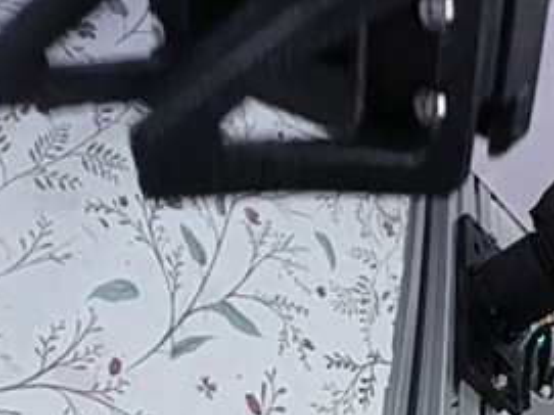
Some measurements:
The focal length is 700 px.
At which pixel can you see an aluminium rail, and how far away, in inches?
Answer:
<442, 411>, 16 inches
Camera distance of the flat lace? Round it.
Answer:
Not found
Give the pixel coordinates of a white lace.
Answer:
No white lace in view
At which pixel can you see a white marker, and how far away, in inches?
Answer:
No white marker visible
